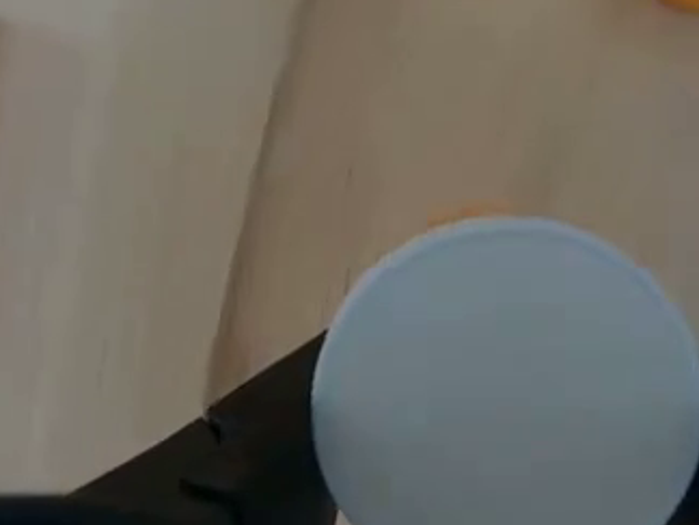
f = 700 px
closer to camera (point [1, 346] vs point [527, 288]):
Point [527, 288].
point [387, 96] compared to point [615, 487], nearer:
Point [615, 487].
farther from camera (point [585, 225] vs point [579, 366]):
Point [585, 225].
